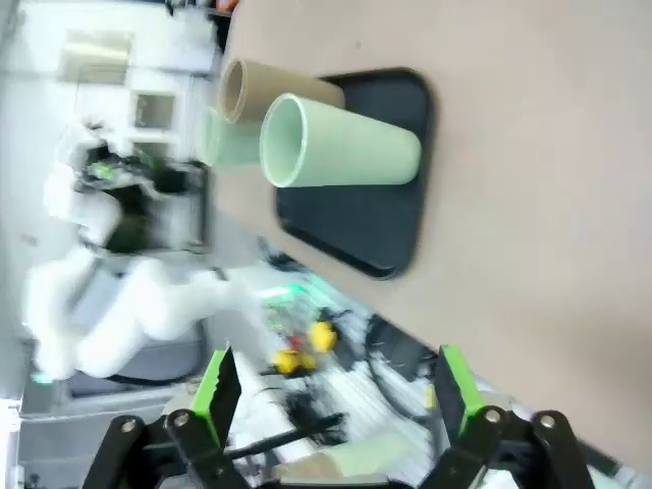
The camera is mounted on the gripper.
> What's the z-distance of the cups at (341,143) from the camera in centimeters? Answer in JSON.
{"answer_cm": 32.0}
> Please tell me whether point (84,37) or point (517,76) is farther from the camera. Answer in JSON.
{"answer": "point (84,37)"}
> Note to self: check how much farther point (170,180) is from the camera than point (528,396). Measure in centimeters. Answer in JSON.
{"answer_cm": 337.8}
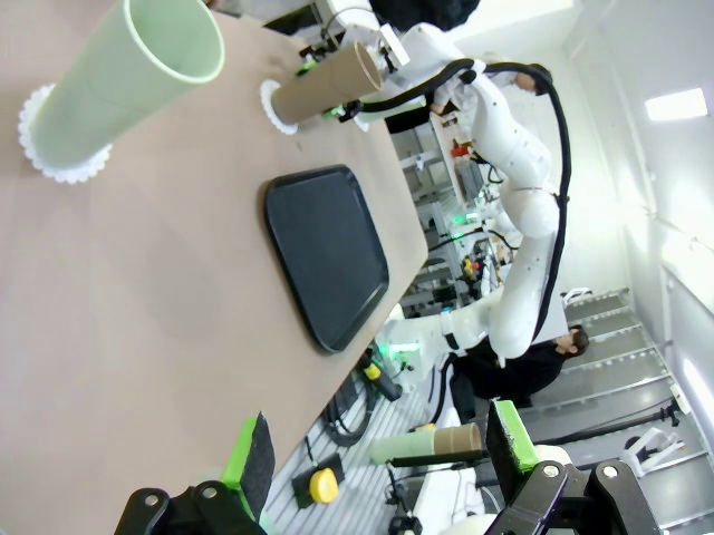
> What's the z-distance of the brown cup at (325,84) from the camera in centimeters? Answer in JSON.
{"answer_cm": 54.5}
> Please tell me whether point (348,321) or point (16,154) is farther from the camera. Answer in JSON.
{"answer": "point (348,321)"}
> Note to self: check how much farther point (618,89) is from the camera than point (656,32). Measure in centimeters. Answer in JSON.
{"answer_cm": 106.8}
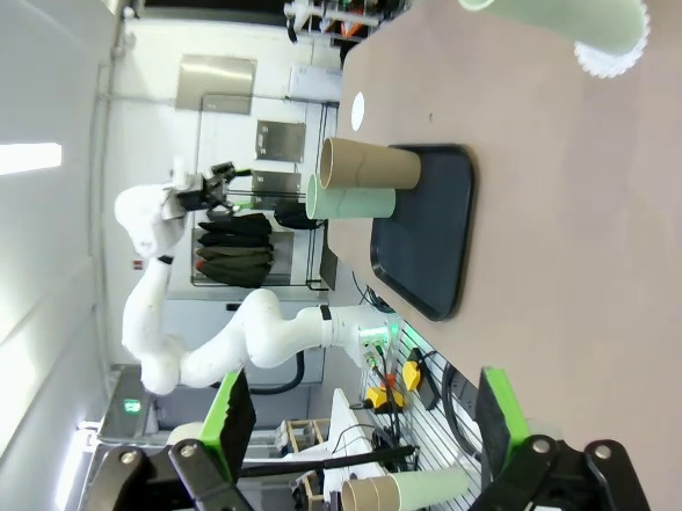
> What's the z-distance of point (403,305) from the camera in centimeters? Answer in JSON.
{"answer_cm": 74.4}
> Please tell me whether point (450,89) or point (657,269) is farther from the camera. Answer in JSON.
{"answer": "point (450,89)"}
